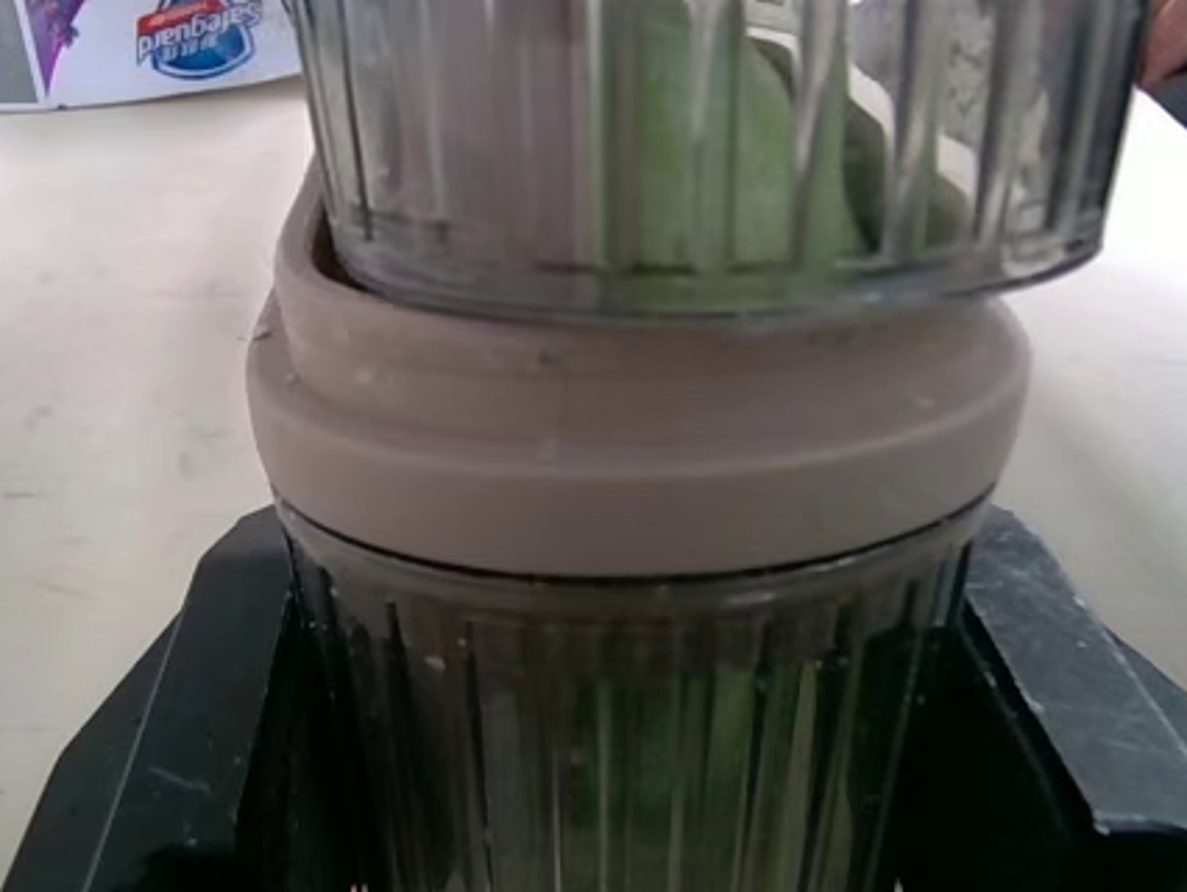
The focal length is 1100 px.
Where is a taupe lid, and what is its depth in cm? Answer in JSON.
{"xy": [497, 447], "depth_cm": 5.7}
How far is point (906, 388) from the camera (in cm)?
5.9
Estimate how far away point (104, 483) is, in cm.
17.4
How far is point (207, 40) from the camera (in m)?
0.316
